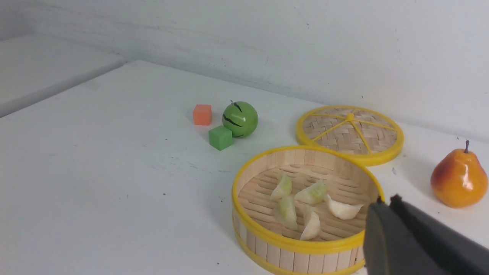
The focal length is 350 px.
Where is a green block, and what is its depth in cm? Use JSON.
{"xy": [219, 134], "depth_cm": 70.2}
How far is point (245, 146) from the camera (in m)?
0.727
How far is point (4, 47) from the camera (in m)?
1.268
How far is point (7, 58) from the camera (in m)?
1.169
